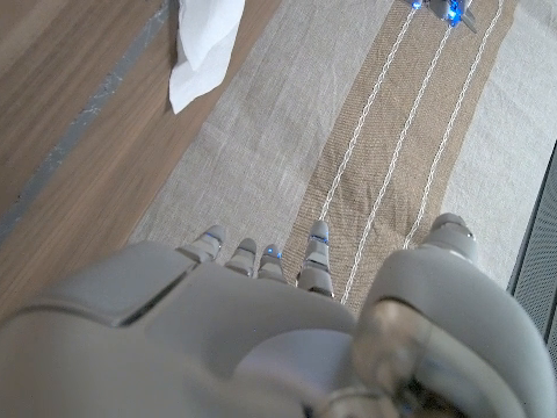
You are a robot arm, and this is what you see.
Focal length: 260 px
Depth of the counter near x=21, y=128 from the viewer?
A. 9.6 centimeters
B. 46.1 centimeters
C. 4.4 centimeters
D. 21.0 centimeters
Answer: D
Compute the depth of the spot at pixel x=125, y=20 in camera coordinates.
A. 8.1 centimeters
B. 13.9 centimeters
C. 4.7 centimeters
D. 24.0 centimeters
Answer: D
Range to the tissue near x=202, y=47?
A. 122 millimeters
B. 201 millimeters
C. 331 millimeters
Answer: C
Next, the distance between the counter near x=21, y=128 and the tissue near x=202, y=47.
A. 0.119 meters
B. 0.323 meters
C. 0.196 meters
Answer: C
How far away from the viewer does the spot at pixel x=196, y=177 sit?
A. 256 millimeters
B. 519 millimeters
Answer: B
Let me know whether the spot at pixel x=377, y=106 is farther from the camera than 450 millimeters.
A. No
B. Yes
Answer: B
